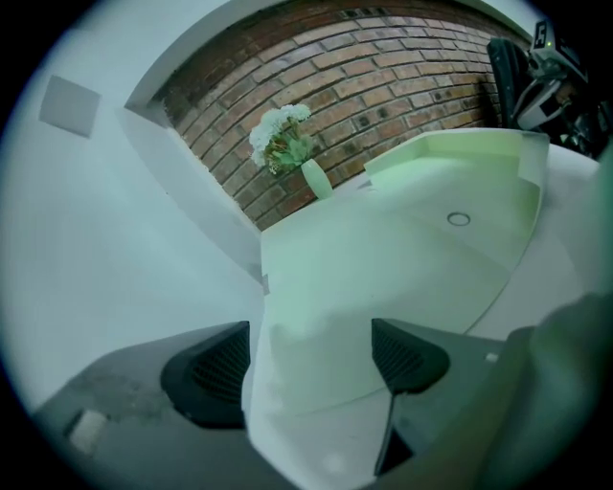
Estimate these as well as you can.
Find the distance between the spot at pixel (x=428, y=159) and the camera.
=> Around 25.8 cm
What depth would a depth sensor at the camera report for the spot at pixel (x=236, y=305)?
=> Around 34.8 cm
So which is further, the spot at pixel (x=241, y=330) or the spot at pixel (x=316, y=126)?
=> The spot at pixel (x=316, y=126)
